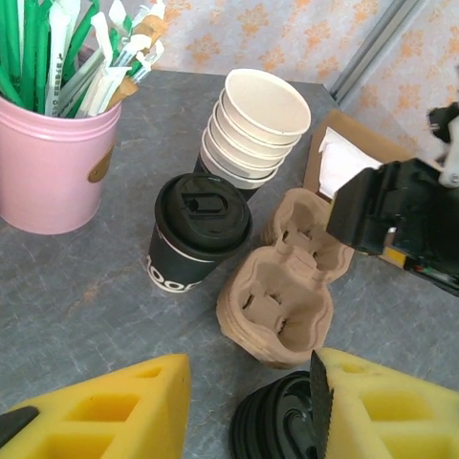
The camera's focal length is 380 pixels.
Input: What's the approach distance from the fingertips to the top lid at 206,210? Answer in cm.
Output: 22.5 centimeters.
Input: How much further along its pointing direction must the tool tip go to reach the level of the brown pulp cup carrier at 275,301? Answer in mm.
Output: 264 millimeters.
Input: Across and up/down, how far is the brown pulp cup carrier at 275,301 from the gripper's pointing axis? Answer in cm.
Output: Right 2.8 centimeters and down 17.4 centimeters.
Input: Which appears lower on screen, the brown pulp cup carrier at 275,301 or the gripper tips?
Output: The gripper tips.
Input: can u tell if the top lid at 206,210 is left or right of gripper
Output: Left.
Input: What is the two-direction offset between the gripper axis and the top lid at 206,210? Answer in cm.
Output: Left 3.8 centimeters and down 5.2 centimeters.
